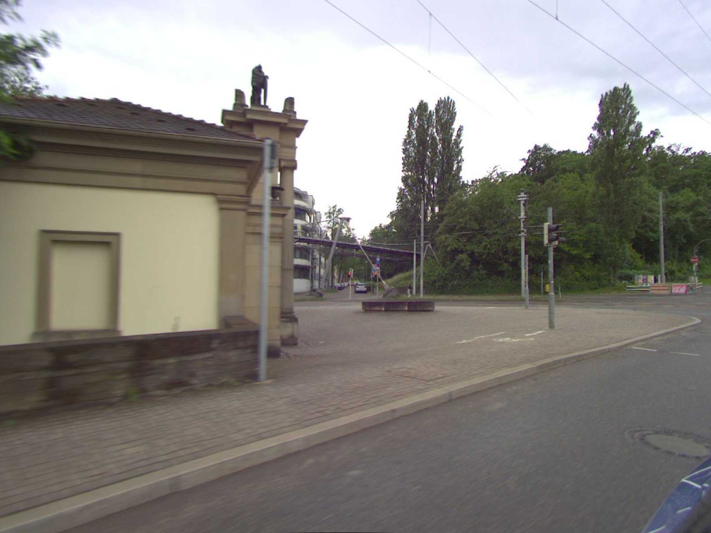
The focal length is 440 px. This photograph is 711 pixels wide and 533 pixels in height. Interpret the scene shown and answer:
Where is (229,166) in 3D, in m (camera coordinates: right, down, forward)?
(-2.29, -1.76, 7.95)

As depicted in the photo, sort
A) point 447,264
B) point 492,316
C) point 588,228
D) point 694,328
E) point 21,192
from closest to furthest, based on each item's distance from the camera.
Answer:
point 21,192
point 694,328
point 492,316
point 588,228
point 447,264

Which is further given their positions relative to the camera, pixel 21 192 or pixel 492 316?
pixel 492 316

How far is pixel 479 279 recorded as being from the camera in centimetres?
5101

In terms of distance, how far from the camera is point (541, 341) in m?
9.00

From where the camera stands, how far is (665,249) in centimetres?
5398

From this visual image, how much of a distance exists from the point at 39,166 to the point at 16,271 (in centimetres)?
166

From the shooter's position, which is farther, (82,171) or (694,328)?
(694,328)

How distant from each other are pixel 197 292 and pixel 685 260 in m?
76.0

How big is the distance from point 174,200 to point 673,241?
7214 cm

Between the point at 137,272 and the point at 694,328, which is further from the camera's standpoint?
the point at 694,328

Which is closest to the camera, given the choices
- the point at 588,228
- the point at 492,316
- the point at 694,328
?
the point at 694,328

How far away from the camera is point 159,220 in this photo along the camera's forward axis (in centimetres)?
759

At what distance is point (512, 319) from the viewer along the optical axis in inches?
659

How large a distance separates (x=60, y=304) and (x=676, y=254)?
74307 mm

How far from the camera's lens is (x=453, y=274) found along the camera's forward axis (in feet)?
173

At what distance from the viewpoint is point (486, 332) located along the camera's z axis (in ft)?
41.4

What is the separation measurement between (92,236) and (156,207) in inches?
43.9

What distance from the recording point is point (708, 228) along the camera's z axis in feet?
242

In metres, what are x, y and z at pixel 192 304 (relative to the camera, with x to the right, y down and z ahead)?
(-2.90, 0.64, 7.73)

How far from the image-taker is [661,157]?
81.4m

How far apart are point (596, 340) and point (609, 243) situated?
1784 inches

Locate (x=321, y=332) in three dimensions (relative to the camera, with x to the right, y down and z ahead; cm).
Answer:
(-156, 290, 2033)
